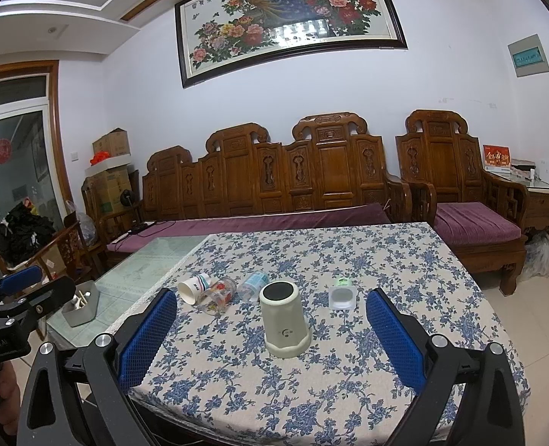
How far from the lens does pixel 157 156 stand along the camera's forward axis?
1958 mm

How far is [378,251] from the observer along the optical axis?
71.6cm

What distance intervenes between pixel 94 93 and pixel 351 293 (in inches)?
124.32

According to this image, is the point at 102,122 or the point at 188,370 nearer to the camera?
the point at 188,370

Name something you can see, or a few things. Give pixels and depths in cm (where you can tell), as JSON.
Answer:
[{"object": "clear plastic cup", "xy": [252, 286]}, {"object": "grey utensil box", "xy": [80, 303]}, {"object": "floral tablecloth", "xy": [311, 388], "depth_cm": 32.0}, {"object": "paper cup", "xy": [193, 286], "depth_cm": 59.5}, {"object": "flowered glass", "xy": [217, 296]}, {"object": "cream cup", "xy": [284, 322], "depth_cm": 37.3}]

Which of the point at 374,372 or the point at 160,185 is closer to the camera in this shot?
the point at 374,372

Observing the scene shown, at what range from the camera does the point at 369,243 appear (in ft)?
2.541

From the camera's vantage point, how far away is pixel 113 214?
1.733 metres

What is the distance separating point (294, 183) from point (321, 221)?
411 mm

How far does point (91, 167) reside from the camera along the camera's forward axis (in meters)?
1.738

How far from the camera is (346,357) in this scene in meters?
0.370

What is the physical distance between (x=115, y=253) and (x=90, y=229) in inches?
17.31

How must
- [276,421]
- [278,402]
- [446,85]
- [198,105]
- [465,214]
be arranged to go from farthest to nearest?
[198,105], [446,85], [465,214], [278,402], [276,421]

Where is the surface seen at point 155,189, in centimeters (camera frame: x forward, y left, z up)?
(201.7, 113.2, 32.6)

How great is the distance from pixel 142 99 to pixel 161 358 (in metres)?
2.349

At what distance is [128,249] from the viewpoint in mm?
1436

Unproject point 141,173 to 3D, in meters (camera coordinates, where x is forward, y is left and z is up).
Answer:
(2.117, 1.377, 0.514)

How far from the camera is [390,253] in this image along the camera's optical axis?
69.3cm
